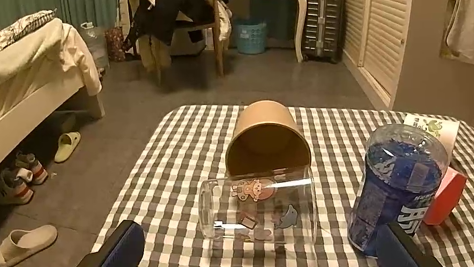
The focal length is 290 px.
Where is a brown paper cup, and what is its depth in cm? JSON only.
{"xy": [268, 142], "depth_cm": 31.9}
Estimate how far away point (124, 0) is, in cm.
231.3
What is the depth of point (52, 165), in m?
1.127
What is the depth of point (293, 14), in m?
2.404
